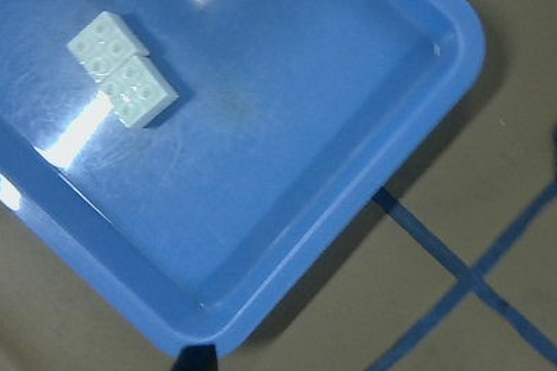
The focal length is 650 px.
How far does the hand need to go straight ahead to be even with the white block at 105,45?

238mm

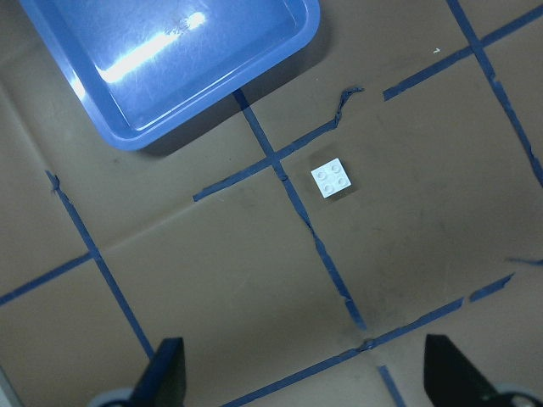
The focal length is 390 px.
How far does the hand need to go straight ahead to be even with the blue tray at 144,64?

297mm

